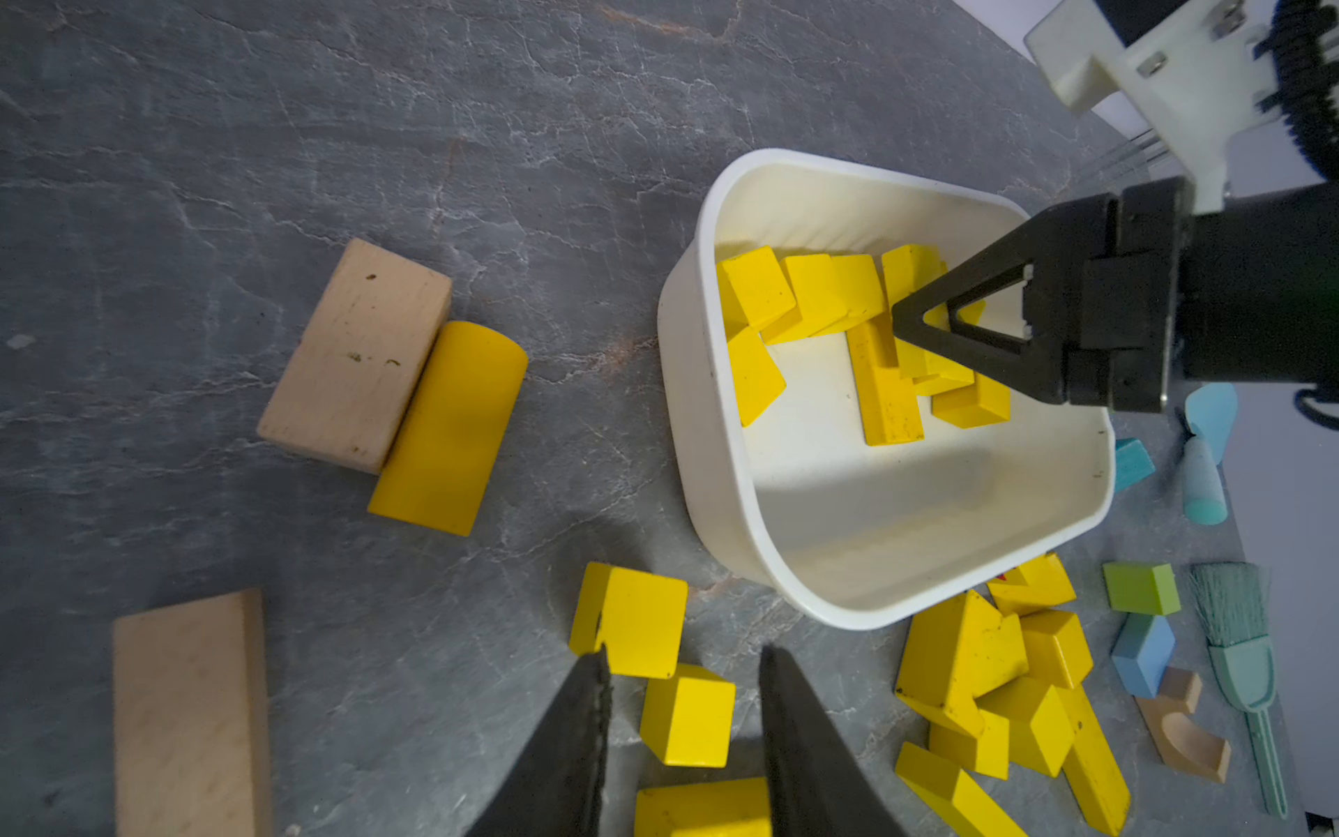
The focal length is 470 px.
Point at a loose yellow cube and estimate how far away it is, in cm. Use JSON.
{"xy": [687, 714], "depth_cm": 16.1}
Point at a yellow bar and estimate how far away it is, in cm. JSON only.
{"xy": [702, 809], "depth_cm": 16.1}
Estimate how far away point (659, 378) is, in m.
0.210
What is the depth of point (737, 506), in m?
0.142
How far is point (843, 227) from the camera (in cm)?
22.9
